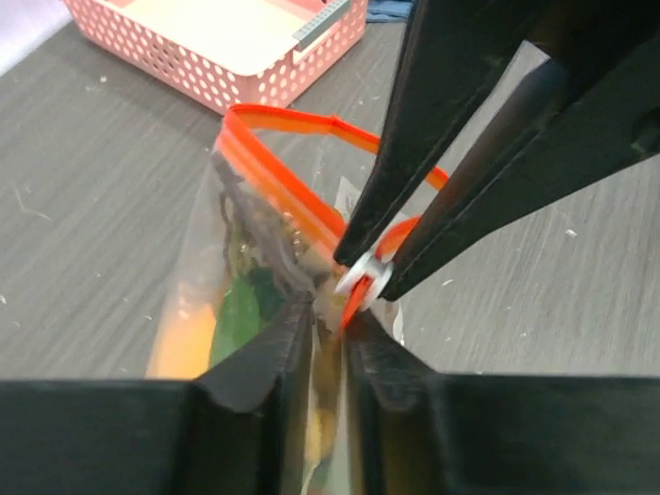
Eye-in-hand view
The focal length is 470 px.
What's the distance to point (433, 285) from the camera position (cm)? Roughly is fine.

39 centimetres.

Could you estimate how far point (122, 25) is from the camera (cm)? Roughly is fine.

The camera is 46 centimetres from point (122, 25).

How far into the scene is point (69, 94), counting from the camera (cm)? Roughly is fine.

I'd say 50 centimetres.

